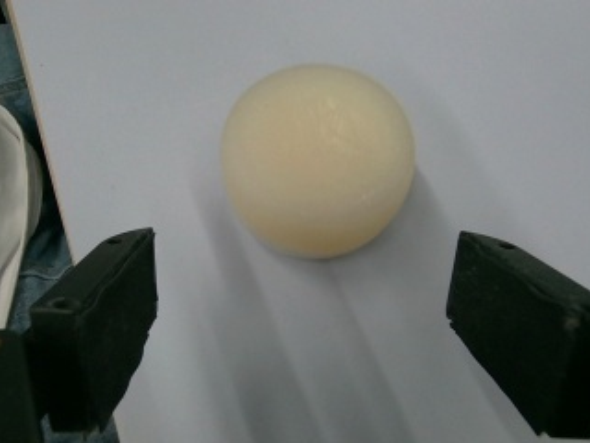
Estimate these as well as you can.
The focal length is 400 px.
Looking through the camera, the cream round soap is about 125 mm away.
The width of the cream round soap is 62 mm.
